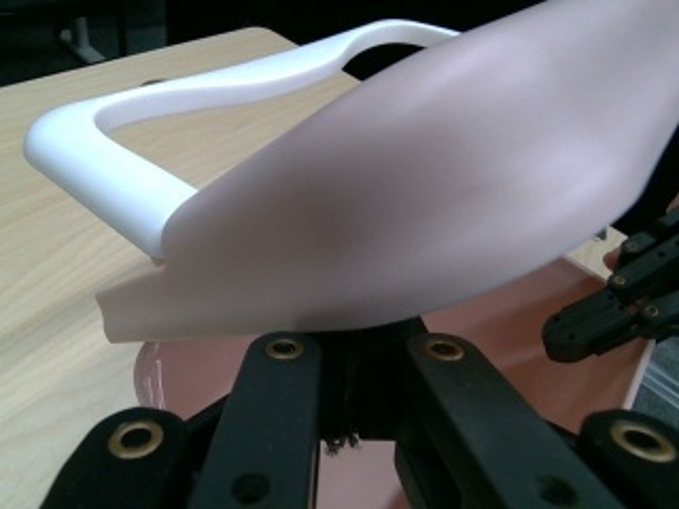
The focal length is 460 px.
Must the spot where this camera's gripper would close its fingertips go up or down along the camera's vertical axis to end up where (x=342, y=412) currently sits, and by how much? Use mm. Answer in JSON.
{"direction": "down", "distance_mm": 22}

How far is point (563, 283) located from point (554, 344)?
0.064 m

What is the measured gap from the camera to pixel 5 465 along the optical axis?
22.9 cm

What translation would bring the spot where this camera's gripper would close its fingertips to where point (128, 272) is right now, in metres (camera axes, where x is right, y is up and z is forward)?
(-0.159, -0.007, 0.219)

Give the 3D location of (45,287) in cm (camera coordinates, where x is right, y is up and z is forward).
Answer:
(-20.7, -2.3, 30.4)

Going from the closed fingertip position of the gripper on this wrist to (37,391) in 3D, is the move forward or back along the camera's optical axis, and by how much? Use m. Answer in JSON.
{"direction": "forward", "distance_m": 0.145}

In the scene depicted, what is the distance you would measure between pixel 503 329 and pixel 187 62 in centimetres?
49.2

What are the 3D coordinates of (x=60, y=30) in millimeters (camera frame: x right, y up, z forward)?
(-1067, 859, 1648)

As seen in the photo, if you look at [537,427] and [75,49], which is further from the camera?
[75,49]

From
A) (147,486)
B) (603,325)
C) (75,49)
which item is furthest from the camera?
(75,49)

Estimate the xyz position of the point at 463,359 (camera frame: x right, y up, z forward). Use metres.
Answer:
(0.019, -0.016, 0.074)

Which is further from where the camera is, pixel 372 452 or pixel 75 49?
pixel 75 49

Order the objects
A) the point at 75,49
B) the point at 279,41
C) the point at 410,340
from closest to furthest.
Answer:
1. the point at 410,340
2. the point at 279,41
3. the point at 75,49

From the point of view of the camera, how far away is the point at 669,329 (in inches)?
8.93

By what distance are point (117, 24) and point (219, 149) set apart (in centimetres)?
107.8

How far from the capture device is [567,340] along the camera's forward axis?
234mm

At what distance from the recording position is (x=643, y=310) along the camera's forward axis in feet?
0.755

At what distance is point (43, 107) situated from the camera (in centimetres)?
43.8

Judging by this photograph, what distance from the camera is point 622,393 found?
215 mm

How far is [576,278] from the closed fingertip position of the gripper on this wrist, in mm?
221

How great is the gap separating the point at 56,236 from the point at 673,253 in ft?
1.283

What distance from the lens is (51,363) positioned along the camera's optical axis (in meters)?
0.271

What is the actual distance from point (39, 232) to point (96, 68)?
0.882ft

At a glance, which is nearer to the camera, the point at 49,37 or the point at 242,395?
the point at 242,395

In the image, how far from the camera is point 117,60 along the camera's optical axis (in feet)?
1.741

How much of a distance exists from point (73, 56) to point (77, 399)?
1.819 m

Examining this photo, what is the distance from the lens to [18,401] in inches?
9.89
